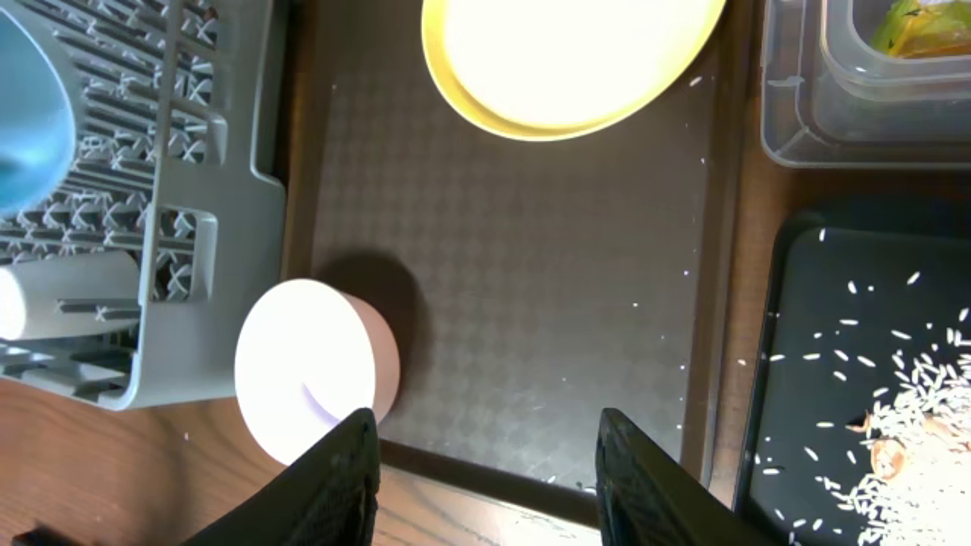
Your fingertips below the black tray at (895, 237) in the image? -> yes
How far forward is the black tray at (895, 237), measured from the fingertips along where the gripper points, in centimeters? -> 14
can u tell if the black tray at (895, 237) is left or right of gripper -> right
